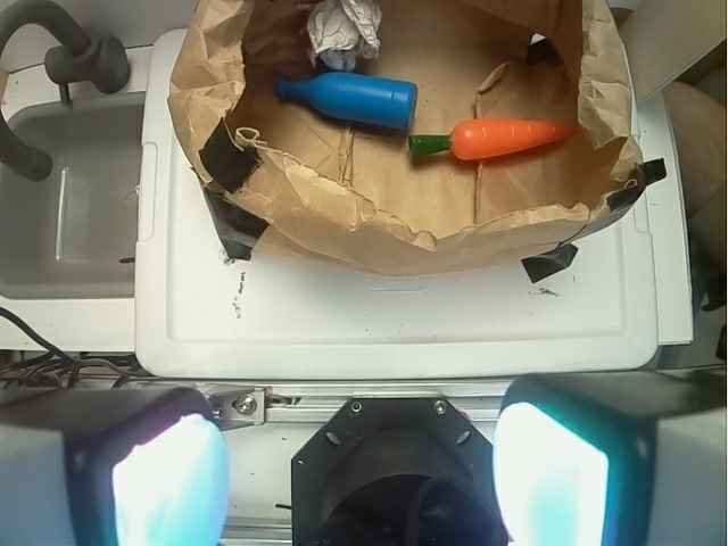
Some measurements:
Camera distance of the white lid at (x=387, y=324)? Approximately 28.7 centimeters.
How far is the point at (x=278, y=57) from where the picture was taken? Approximately 29.7 centimeters.
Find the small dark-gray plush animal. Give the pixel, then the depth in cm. Not in this picture.
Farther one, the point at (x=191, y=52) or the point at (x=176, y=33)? The point at (x=176, y=33).
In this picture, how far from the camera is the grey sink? Approximately 37.0 centimeters.
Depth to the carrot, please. Approximately 27.1 centimeters.
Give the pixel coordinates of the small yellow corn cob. Not found.
